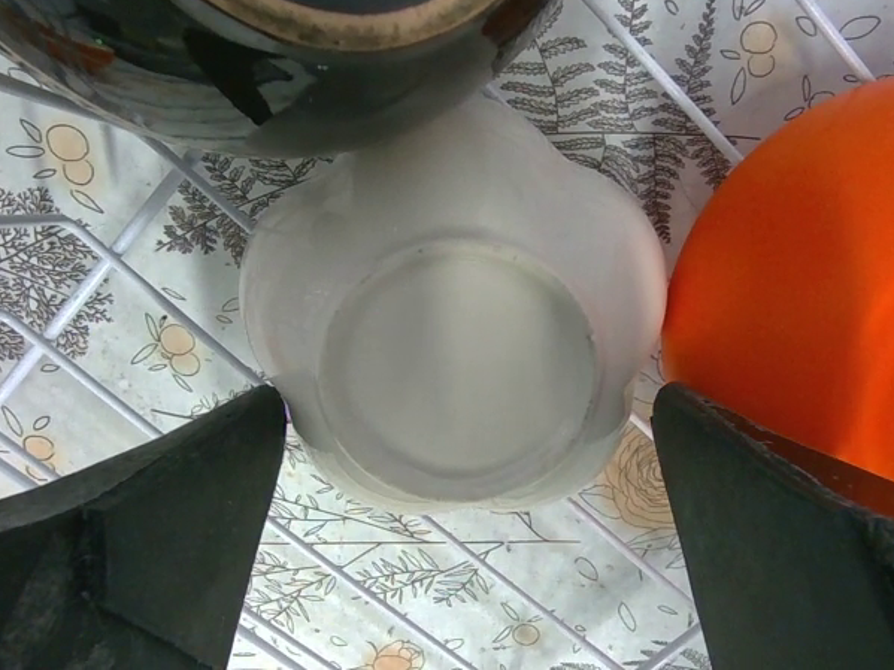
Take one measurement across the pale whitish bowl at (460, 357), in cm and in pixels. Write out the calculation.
Real span ≈ 8.7 cm
Edges: (291, 416), (648, 219)
Span in pixels = √((648 - 291)² + (416 - 219)²) = 408 px
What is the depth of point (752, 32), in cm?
16.0
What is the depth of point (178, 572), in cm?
9.6
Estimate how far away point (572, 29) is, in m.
0.161
